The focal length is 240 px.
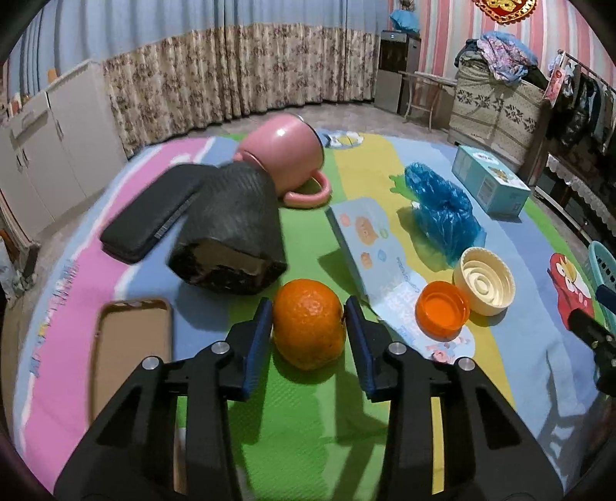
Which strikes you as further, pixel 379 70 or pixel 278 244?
pixel 379 70

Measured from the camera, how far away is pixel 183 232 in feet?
0.400

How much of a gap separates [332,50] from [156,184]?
262.1cm

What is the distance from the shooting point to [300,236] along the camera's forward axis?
0.647ft

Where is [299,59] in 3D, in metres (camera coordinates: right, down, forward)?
(-0.081, -1.841, 1.844)

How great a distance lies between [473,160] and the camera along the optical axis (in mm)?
248

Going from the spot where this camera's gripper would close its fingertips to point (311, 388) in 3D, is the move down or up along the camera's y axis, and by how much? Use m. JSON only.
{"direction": "down", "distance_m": 0.045}

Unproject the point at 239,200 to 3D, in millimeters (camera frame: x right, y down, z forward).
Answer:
(-40, -26, 134)

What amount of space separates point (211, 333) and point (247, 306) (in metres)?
0.031

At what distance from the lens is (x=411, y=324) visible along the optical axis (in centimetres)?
14.1

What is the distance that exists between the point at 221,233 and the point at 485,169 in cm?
30.1

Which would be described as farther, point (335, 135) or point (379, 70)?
point (379, 70)

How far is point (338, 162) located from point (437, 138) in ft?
6.823

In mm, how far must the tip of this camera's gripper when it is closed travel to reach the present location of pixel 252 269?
45

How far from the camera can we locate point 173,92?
144.0 centimetres

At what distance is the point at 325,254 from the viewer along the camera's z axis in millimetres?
184

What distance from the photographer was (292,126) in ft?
0.671

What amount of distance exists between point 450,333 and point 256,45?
93.80 inches

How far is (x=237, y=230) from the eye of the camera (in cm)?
12.0

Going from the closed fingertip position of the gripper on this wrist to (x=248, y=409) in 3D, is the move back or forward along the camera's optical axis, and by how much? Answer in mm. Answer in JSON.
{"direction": "back", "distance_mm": 25}

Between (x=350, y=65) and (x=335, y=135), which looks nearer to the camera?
(x=335, y=135)

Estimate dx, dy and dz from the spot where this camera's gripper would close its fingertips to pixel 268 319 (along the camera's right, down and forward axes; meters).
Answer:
(-0.018, -0.001, -0.027)

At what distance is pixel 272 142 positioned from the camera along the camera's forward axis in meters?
0.197

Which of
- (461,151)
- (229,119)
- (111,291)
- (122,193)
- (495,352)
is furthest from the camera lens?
(229,119)

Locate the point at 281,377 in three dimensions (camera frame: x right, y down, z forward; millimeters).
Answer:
(-15, 75, 120)

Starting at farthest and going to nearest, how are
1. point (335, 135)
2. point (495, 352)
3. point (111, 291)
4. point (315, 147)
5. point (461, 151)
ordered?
1. point (335, 135)
2. point (461, 151)
3. point (315, 147)
4. point (111, 291)
5. point (495, 352)

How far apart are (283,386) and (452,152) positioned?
17.50 inches
